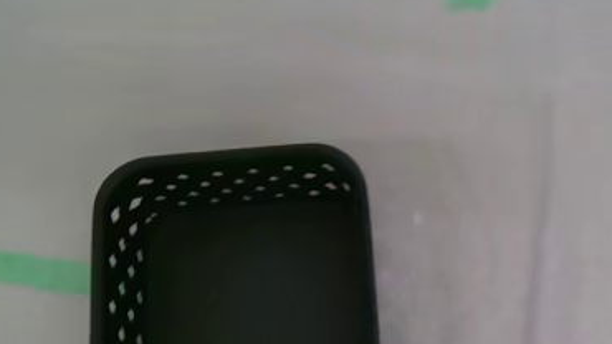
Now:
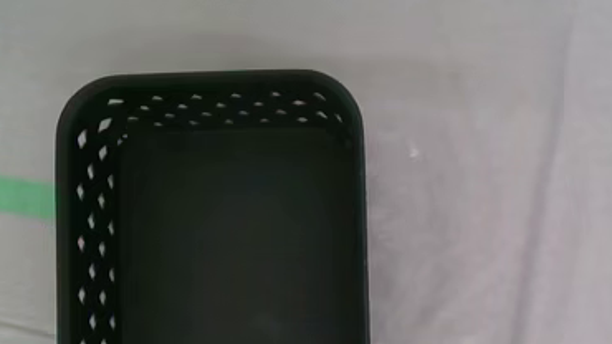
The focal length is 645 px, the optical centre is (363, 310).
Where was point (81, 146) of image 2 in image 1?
[114, 221]
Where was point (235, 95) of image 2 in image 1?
[252, 170]
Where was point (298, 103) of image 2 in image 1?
[309, 176]
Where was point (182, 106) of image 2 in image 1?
[205, 184]
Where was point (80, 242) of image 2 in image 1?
[111, 305]
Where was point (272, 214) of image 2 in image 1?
[287, 279]
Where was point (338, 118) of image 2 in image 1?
[345, 186]
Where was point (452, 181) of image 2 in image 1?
[453, 242]
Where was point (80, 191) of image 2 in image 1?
[112, 260]
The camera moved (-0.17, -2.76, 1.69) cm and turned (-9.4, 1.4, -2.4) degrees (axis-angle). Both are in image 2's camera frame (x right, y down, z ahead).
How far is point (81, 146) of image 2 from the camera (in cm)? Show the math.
In image 1: (114, 221)
Lens distortion: small
Corrected for the turn = (114, 221) rotated by (9.4, -1.4, 2.4) degrees = (92, 97)
Disparity in y = 97 - 146 = -49 px
Pixels from centre = 97 - 310 = -213 px
Depth = (focal length * move down - pixels from centre * move ahead) / disparity = (645 * (-2.76) - (-213) * 1.69) / (-49) = (-1780.2 - (-359.97)) / (-49) = -1420.23 / (-49) = 29.0 cm
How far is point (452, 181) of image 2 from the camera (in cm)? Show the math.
In image 1: (453, 242)
Lens distortion: small
Corrected for the turn = (453, 242) rotated by (9.4, -1.4, 2.4) degrees = (445, 136)
Disparity in y = 136 - 181 = -45 px
Pixels from centre = 136 - 310 = -174 px
Depth = (focal length * move down - pixels from centre * move ahead) / disparity = (645 * (-2.76) - (-174) * 1.69) / (-45) = (-1780.2 - (-294.06)) / (-45) = -1486.14 / (-45) = 33.0 cm
